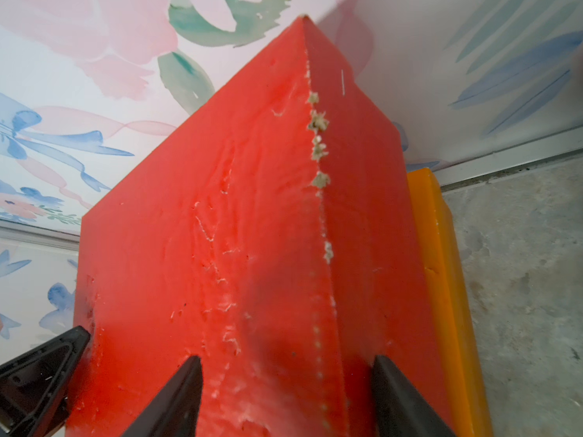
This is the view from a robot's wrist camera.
Prompt: Depth reading at the surface at (149, 197)? (in centimeters) Reply in plain English.
Response: The camera depth at the surface at (149, 197) is 19.2 centimetres.

Prompt: what is distance of the surface at (542, 367) to the camera
(in centimeters) Reply in plain English.
Response: The camera sees the surface at (542, 367) at a depth of 22.6 centimetres.

Prompt: Could you tell me how far apart the surface at (149, 197) and the surface at (548, 335) really are? (in centimeters) Reply in plain English.
Response: The Euclidean distance from the surface at (149, 197) to the surface at (548, 335) measures 34.9 centimetres.

Prompt: Work out how far the surface at (548, 335) is from the camera's viewpoint. (in centimeters) Reply in plain English.
Response: In camera coordinates, the surface at (548, 335) has a depth of 22.9 centimetres.

Prompt: What's the as-the-crow-flies distance from the surface at (542, 367) to the surface at (325, 17)? (in centimeters) Reply in plain English.
Response: The segment joining the surface at (542, 367) and the surface at (325, 17) has a length of 32.1 centimetres.

Prompt: Which sits further from the lens, the surface at (66, 172) or the surface at (325, 17)? Reply in plain English.
Response: Between the surface at (325, 17) and the surface at (66, 172), the one lying at greater depth is the surface at (66, 172).

Prompt: How much distance separates the camera from the surface at (158, 85)? (in centimeters) Reply in plain English.
Response: The surface at (158, 85) appears at a camera distance of 24.2 centimetres.

Prompt: Tell me the distance between the surface at (66, 172) and the surface at (312, 115). (in centimeters) Reply in plain English.
Response: The distance of the surface at (66, 172) from the surface at (312, 115) is about 44.2 centimetres.

